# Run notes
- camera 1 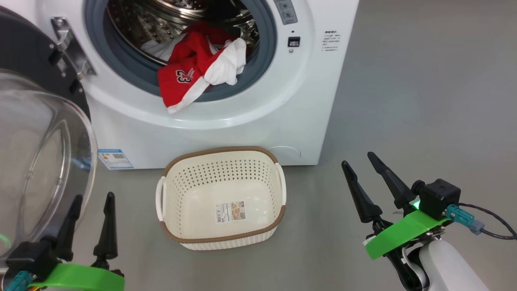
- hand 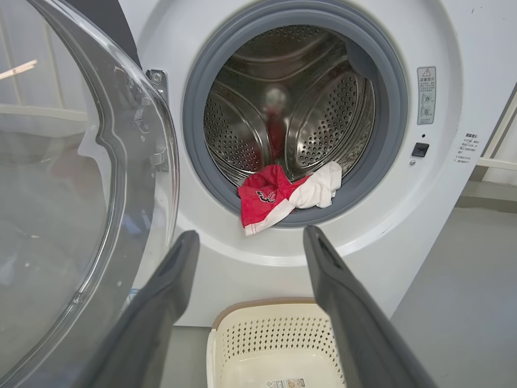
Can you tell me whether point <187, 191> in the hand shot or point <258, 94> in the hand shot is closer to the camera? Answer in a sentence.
Checking point <187, 191> in the hand shot against point <258, 94> in the hand shot, the one with less depth is point <187, 191> in the hand shot.
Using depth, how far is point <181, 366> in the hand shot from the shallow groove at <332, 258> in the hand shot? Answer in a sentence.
From point <181, 366> in the hand shot to the shallow groove at <332, 258> in the hand shot it is 54 cm.
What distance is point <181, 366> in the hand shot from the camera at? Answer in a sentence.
The camera's distance to point <181, 366> in the hand shot comes out to 50 cm.
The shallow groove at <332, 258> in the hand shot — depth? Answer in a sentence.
The shallow groove at <332, 258> in the hand shot appears at a camera distance of 9 cm.
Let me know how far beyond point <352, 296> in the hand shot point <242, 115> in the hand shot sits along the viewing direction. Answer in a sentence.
From the camera, point <242, 115> in the hand shot is more distant than point <352, 296> in the hand shot by 59 cm.
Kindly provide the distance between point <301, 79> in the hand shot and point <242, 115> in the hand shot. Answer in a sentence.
Point <301, 79> in the hand shot and point <242, 115> in the hand shot are 17 cm apart.
